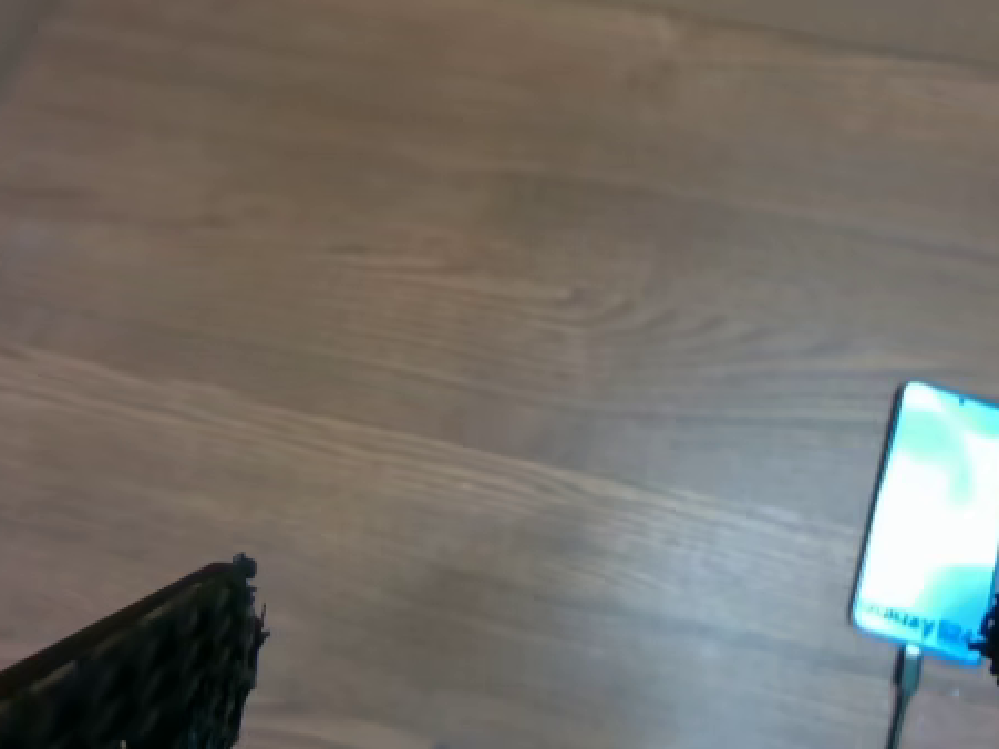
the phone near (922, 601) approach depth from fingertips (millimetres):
238
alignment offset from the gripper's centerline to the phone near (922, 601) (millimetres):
right: 183; down: 240
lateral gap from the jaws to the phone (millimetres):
right: 183
